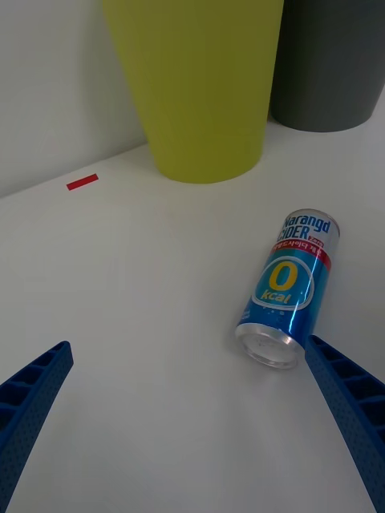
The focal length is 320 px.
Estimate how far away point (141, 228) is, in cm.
37.5
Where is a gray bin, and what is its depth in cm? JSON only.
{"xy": [333, 60], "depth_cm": 40.1}
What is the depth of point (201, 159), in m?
0.392
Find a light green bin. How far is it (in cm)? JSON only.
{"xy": [197, 84], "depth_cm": 31.9}
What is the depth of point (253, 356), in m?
0.243
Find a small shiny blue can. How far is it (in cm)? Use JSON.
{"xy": [287, 291], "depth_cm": 22.8}
